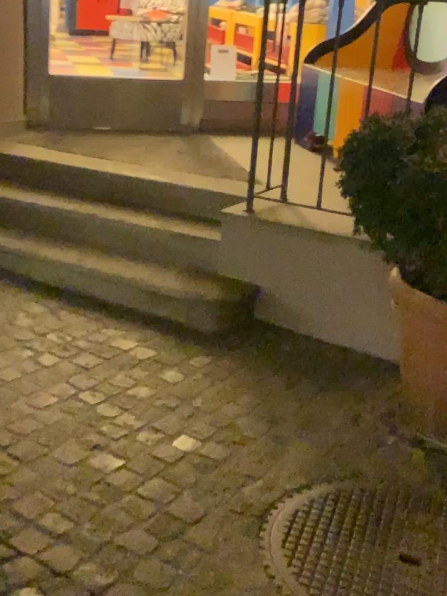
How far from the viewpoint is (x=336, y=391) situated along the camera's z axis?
10.8 ft

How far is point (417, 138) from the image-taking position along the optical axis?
276 cm

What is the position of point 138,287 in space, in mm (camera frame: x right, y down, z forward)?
(-342, -41, 3824)

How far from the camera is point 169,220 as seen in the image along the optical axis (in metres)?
4.20

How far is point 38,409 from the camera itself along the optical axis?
294 centimetres

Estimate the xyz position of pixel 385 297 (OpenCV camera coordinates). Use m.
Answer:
(0.49, -0.01, 2.94)

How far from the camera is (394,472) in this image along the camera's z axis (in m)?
2.81

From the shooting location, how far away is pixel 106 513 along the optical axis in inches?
97.3

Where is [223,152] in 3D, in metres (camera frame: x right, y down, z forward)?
(0.00, -0.75, 4.94)

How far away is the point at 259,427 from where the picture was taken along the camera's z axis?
2.99 metres

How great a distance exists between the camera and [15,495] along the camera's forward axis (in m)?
2.49

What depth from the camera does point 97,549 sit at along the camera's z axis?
2.32 meters
